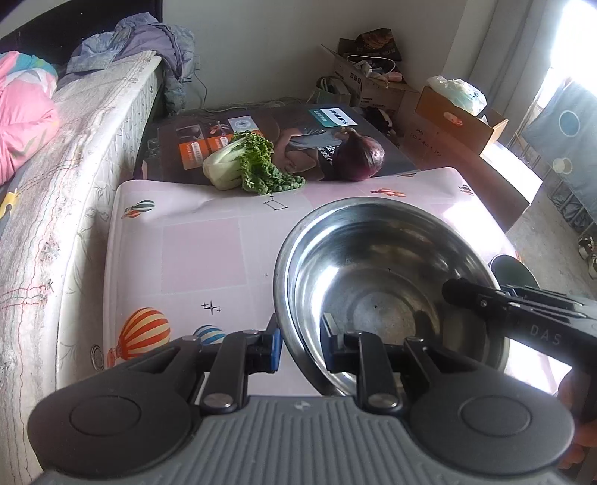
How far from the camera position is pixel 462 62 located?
38.00 inches

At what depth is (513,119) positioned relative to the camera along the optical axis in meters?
0.932

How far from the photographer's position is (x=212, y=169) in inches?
16.10

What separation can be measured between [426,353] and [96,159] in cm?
54.7

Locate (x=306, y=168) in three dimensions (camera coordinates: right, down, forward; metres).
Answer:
(0.012, -0.162, 0.515)

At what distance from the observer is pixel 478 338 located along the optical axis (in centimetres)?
14.5

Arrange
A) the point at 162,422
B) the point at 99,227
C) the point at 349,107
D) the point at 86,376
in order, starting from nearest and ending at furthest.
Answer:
the point at 162,422 < the point at 86,376 < the point at 99,227 < the point at 349,107

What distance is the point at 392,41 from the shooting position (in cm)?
115.9

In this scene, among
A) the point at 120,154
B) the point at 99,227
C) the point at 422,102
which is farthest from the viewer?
the point at 422,102

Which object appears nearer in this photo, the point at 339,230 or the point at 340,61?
the point at 339,230

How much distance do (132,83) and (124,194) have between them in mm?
483

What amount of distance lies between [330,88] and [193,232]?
1.421 metres

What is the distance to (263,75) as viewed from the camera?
1.379m

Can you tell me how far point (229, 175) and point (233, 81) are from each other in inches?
51.73

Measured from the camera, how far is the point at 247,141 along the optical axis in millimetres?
417

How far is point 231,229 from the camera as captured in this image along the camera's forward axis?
1.107 ft

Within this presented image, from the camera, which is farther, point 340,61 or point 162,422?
point 340,61

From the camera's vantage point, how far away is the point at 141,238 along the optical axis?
0.317 metres

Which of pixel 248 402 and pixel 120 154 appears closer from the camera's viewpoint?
pixel 248 402

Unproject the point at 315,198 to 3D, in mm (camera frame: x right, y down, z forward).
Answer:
(22, -79, 399)

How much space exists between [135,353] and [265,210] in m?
0.238

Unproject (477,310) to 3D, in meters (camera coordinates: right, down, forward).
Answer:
(0.110, 0.036, 0.145)

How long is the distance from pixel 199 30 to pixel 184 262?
1457 mm
